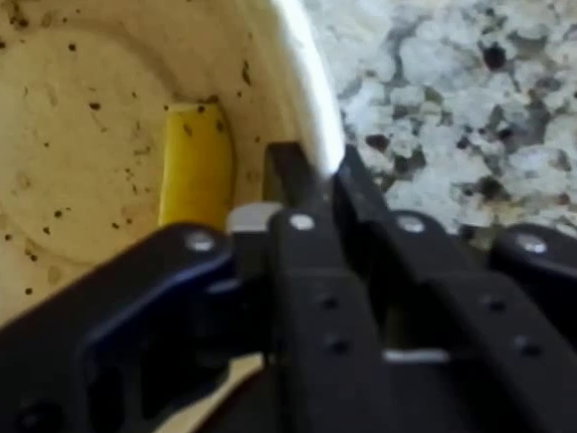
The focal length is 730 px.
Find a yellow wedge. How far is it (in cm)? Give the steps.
Pixel: (194, 169)
Edges: (163, 161), (235, 166)
Span in pixels = sqrt((235 - 163)^2 + (166 - 161)^2) = 72 px
Real span ≈ 2.1 cm
Distance from the camera = focal length * real span / span in pixels = 730 * 2.1 / 72 = 21.3 cm
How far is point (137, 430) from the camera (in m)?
0.107
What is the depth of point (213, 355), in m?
0.124
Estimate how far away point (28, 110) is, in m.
0.247
